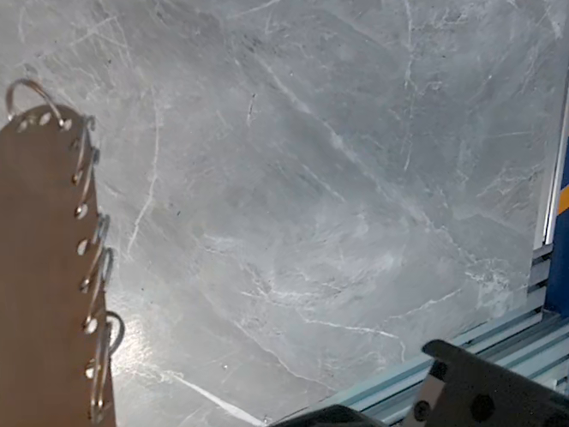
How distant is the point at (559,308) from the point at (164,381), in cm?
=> Straight line: 54.9 centimetres.
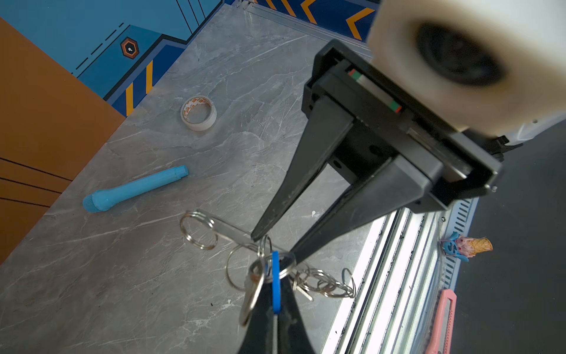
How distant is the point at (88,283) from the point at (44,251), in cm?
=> Straight line: 14.5 centimetres.
